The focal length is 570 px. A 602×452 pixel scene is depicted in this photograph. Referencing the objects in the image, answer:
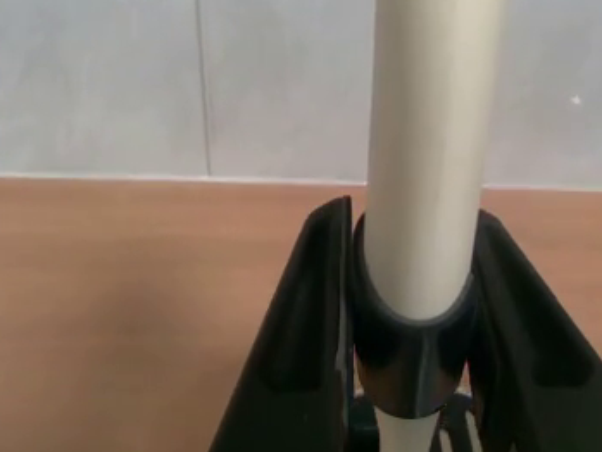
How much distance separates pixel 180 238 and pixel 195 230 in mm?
18

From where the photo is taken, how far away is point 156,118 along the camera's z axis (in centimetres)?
58.3

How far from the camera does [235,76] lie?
557 mm

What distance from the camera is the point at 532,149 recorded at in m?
0.625

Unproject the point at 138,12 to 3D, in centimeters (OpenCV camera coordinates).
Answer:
(-13.8, -18.4, 51.3)

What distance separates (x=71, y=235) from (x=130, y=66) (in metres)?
0.164

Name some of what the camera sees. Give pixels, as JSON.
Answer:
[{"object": "knife", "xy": [435, 135]}]

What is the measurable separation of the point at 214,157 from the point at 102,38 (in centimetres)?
15.2

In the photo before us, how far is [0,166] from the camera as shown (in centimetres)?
60.6

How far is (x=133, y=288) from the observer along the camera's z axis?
0.492 metres

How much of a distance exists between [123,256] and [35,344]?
0.103 meters

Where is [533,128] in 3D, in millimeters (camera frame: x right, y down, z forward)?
(258, -108, 605)

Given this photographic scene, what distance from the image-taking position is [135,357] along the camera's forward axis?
44.3 centimetres

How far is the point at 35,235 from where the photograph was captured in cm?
52.1

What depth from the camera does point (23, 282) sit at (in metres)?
0.488
